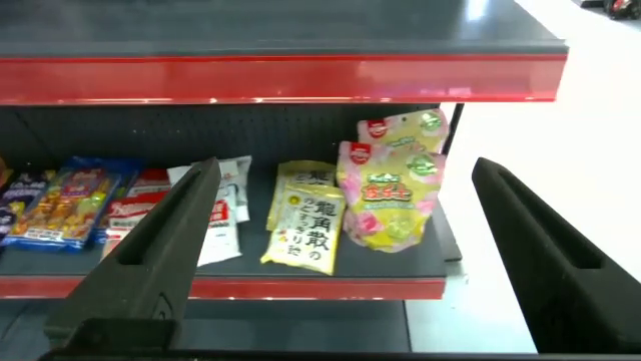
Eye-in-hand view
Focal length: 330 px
(1) Give the 3D distance separating the point at (x=360, y=69) and the point at (x=291, y=215).
Solution: 41.5 centimetres
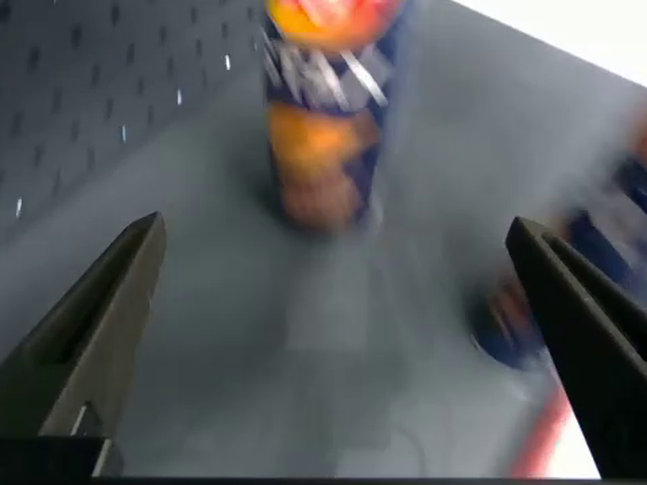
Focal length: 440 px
(2) Give the 3D distance separating the point at (x=202, y=41) and the point at (x=170, y=160).
Solution: 9.2 centimetres
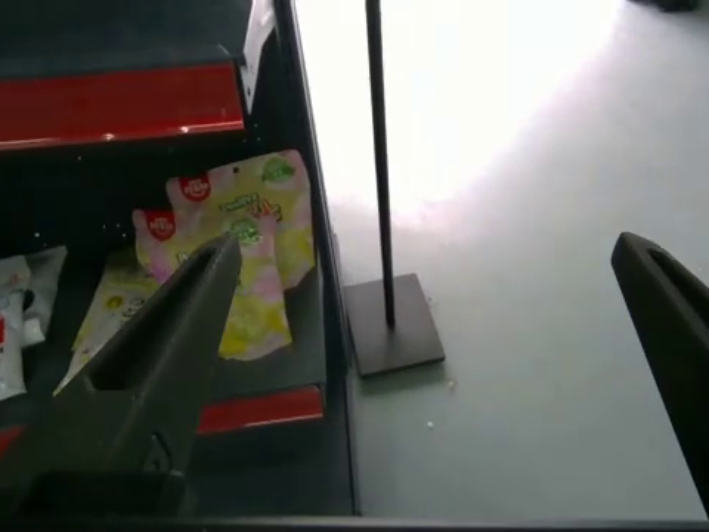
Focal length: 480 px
(3) Give the 3D distance separating the point at (x=371, y=460) and the point at (x=281, y=155).
Solution: 73.7 centimetres
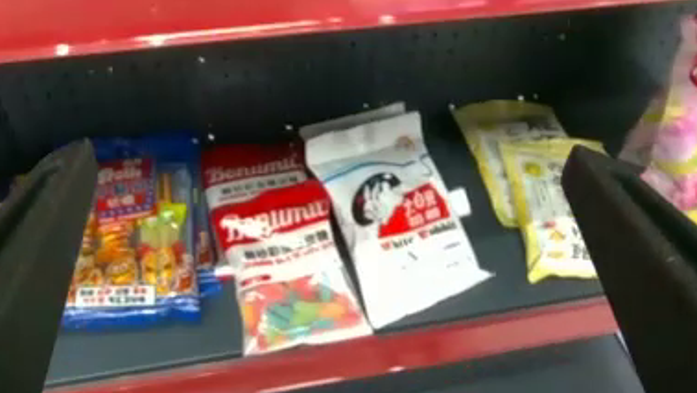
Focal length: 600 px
(4) Give the 3D distance separating the point at (x=616, y=128) and the point at (x=354, y=144).
Solution: 37.7 centimetres
